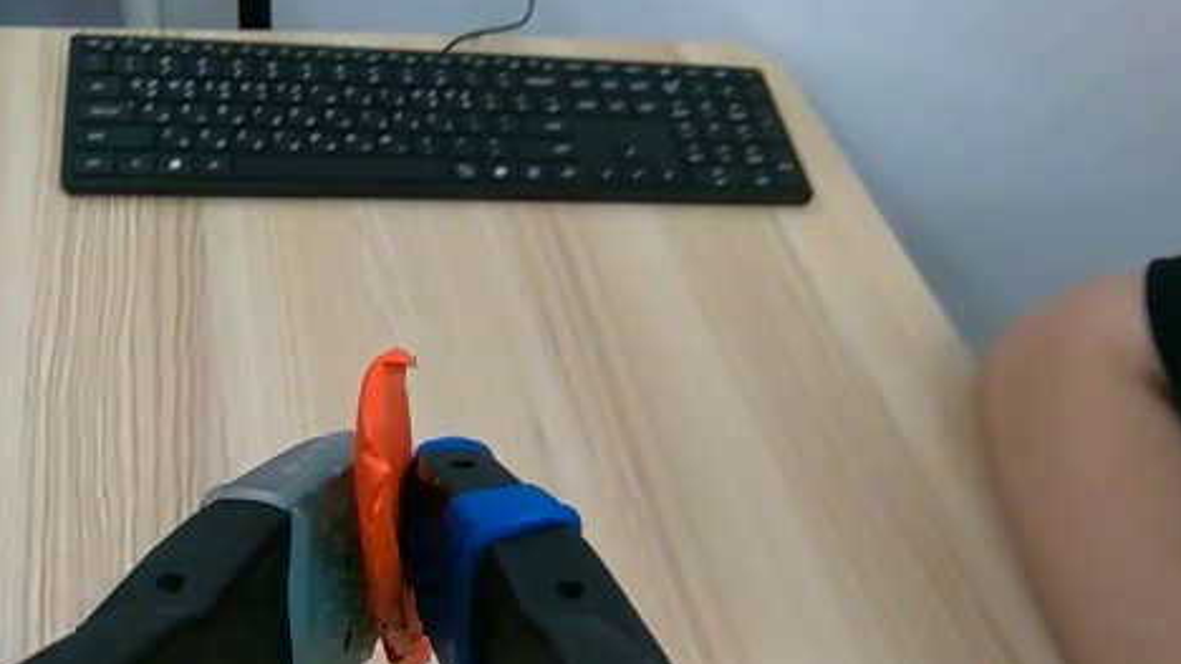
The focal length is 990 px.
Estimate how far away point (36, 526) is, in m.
0.383
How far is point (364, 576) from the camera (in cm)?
12.2
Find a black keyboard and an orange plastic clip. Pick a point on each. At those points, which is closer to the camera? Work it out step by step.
Black keyboard: pixel (167, 117), depth: about 51.2 cm
Orange plastic clip: pixel (382, 458), depth: about 11.7 cm
Comparison: 11.7 < 51.2
Answer: orange plastic clip
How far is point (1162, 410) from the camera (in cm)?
41.2
